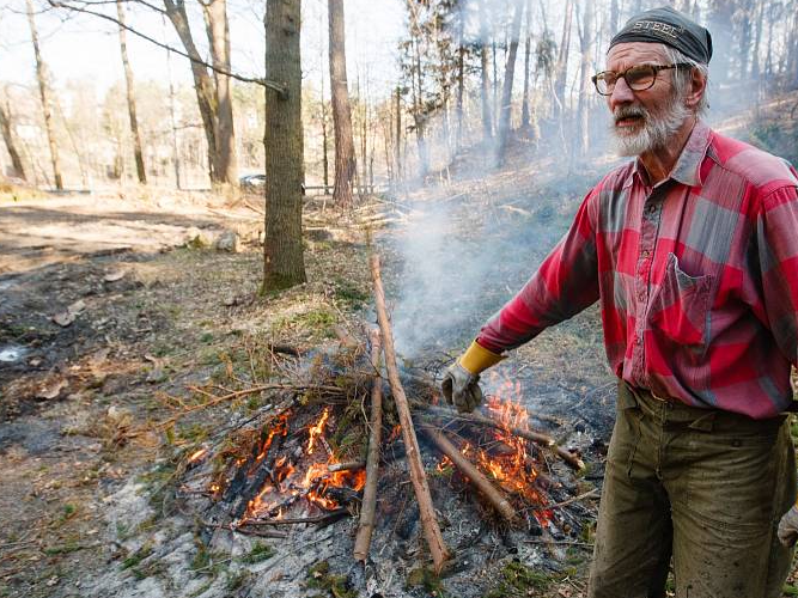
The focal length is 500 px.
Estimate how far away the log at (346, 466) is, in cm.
325.8
